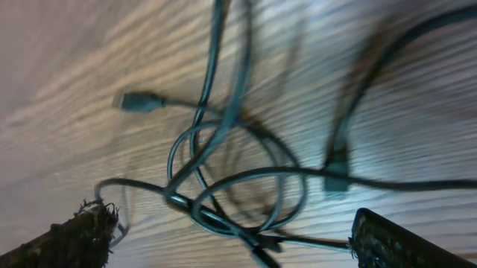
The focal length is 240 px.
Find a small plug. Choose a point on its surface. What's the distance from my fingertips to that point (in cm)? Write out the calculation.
Where the fingertips would meet: at (235, 221), depth: about 9.5 cm
Small plug: at (135, 101), depth: about 19.2 cm
Ahead = object depth - fingertip depth = 19.2 - 9.5 = 9.7 cm
Right of the fingertips: about -8.0 cm
Down from the fingertips: about -6.0 cm
Distance = sqrt(ahead^2 + right^2 + down^2) = sqrt(9.7^2 + (-8.0)^2 + (-6.0)^2) = 13.9 cm
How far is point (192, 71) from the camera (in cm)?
16.0
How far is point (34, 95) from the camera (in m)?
0.241
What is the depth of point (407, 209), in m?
0.148
